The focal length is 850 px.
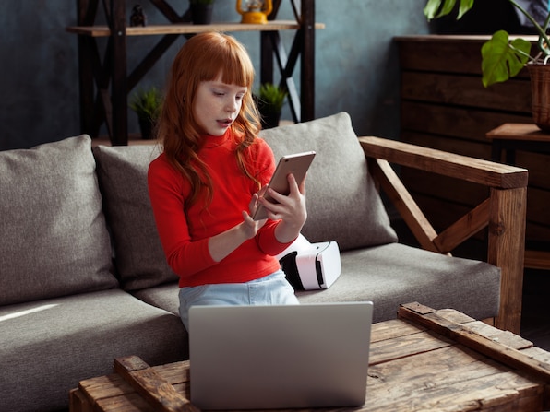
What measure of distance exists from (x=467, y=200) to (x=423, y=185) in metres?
0.32

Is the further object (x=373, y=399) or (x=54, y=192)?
(x=54, y=192)

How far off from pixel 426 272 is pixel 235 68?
0.94m

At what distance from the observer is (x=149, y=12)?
3.67 metres

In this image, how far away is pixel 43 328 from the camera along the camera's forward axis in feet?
6.62

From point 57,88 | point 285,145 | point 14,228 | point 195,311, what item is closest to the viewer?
point 195,311

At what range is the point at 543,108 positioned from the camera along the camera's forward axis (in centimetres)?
315

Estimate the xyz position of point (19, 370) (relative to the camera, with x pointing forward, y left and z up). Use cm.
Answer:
(187, 56, -36)

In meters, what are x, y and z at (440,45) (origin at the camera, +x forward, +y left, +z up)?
(4.19, -0.82, 0.79)

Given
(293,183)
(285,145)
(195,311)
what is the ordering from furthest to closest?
(285,145) → (293,183) → (195,311)

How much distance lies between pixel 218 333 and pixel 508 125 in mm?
2353

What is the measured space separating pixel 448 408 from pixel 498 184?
115 centimetres

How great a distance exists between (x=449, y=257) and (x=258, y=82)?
5.45ft

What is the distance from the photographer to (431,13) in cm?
336

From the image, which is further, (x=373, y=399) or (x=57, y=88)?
(x=57, y=88)

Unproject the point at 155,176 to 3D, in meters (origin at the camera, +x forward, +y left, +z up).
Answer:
(1.92, 0.27, 0.07)

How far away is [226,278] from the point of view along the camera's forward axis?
6.37ft

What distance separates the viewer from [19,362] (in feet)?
6.16

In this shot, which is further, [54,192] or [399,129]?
[399,129]

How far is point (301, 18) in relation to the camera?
3.49 meters

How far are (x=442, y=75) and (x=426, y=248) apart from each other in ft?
5.38

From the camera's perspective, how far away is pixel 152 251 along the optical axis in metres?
2.39

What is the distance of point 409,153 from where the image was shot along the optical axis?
2759 mm
